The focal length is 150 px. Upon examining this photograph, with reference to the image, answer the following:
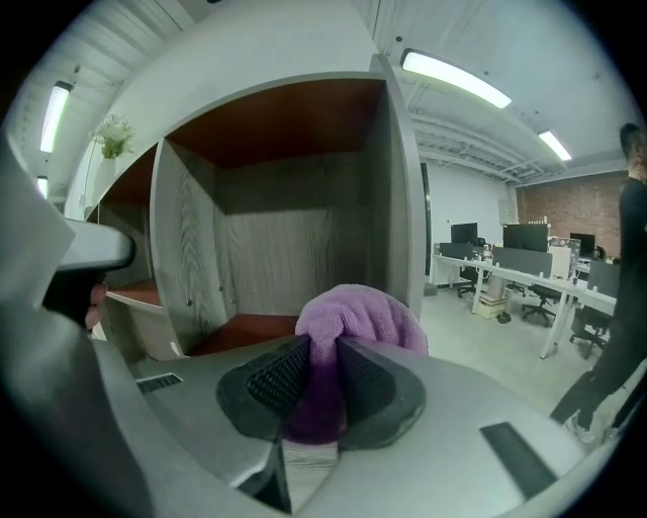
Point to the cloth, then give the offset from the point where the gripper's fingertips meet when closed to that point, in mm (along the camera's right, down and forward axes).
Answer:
[359, 315], offset (32, -12, 0)

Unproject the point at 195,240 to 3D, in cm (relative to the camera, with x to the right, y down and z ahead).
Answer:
(-17.8, -2.6, 17.2)

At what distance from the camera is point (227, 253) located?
0.242m

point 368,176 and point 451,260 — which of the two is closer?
point 368,176

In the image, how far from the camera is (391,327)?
0.338ft

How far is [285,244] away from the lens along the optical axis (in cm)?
23.7

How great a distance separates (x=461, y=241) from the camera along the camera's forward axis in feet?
6.497

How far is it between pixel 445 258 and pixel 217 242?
122.49 inches

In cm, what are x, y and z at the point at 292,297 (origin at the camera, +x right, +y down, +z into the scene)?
(-5.4, 6.6, 25.1)

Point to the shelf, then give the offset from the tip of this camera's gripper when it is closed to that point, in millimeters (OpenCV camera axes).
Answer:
(284, 238), offset (-56, -86, 129)

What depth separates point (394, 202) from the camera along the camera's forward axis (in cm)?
12.8

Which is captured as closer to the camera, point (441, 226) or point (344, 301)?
point (344, 301)

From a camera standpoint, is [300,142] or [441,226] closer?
[300,142]

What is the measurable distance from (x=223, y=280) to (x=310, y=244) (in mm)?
160

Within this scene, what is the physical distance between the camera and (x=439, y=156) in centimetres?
214.1

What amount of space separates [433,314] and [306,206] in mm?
2613

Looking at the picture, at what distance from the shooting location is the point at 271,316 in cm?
25.4

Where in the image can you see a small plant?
(114, 135)

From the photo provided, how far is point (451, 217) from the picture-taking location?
2.486 meters

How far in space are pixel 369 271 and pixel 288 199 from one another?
0.550 feet
